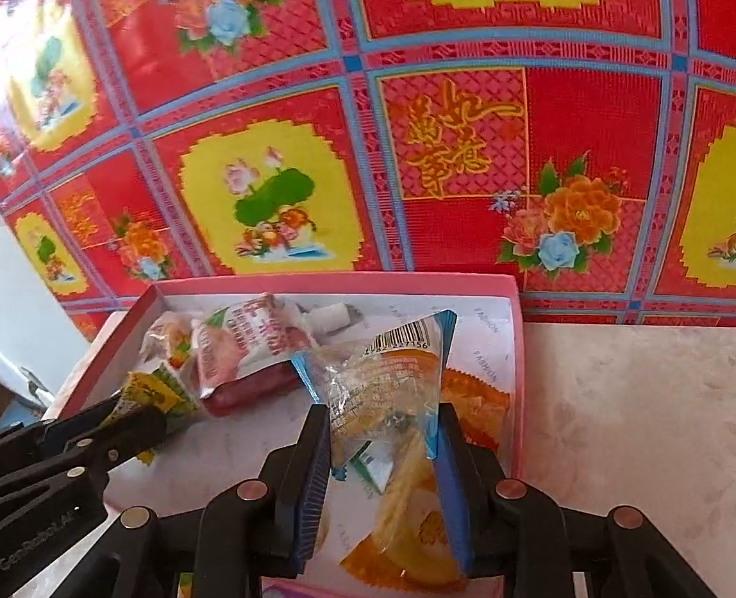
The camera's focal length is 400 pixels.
Question: Of the spot at column 129, row 322 and the spot at column 129, row 554, which is a longer way from the camera?
Answer: The farther one is the spot at column 129, row 322.

Question: Tell me which of the spot at column 184, row 38 and the spot at column 268, row 222 sits nearer to the lens.
Answer: That's the spot at column 184, row 38.

Question: Under 10 centimeters from the camera, the spot at column 303, row 263? Yes or no?
Answer: no

Question: Work out how far the spot at column 240, row 511 is from the camera's viewpoint. I need it in centimetres.
Answer: 6.5 centimeters, roughly.

Question: What's the camera depth reading for the spot at column 688, row 254, in centimetres?
Answer: The spot at column 688, row 254 sits about 16.4 centimeters away.

Question: Please determine how far apart the spot at column 688, row 254 and the spot at column 240, row 511 are. I need it in centimetres.
Answer: 23.4 centimeters

